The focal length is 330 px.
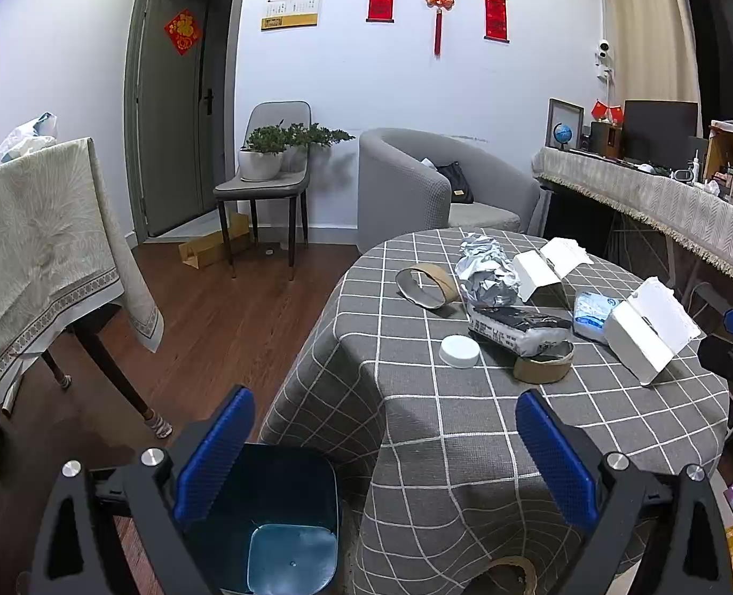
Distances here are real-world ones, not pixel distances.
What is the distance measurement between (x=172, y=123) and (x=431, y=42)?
1.884 m

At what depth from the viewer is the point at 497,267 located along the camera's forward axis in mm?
274

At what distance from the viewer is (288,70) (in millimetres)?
1413

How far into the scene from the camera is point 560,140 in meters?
1.436

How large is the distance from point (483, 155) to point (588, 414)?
1512 millimetres

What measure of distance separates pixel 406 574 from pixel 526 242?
502mm

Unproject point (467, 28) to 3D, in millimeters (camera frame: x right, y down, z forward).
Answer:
(517, -1437, 1245)

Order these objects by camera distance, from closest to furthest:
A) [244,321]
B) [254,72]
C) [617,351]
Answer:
[617,351], [244,321], [254,72]

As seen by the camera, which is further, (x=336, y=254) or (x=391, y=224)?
(x=336, y=254)

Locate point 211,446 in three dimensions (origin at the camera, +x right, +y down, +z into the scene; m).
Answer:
(-0.043, 0.040, 0.076)

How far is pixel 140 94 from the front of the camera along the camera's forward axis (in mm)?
1513

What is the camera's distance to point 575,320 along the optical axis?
0.871 feet

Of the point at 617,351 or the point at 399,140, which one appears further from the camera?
the point at 399,140

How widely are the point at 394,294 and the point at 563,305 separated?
192 millimetres

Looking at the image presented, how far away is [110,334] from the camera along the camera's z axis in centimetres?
103.6

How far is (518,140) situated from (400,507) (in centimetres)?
187.8

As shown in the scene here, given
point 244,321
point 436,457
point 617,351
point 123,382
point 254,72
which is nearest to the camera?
point 436,457

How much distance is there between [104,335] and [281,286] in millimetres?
833

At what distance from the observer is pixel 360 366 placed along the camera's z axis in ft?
0.788

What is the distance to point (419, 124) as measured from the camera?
1545 mm

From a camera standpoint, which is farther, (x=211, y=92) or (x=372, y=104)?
(x=211, y=92)

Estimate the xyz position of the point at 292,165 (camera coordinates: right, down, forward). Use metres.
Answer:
(-0.375, -0.657, 1.514)

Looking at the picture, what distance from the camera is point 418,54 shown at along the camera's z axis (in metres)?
1.350
